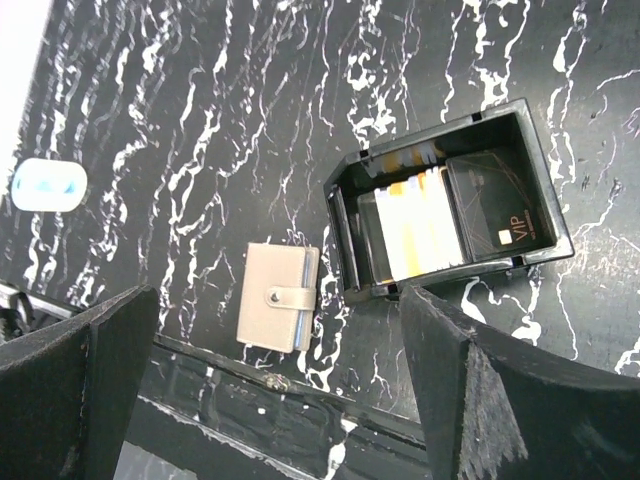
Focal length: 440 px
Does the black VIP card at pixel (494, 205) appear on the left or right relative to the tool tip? Right
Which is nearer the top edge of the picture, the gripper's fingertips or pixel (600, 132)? Pixel (600, 132)
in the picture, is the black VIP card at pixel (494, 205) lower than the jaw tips No
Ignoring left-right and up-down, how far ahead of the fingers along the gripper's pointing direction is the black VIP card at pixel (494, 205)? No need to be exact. Roughly 17 centimeters
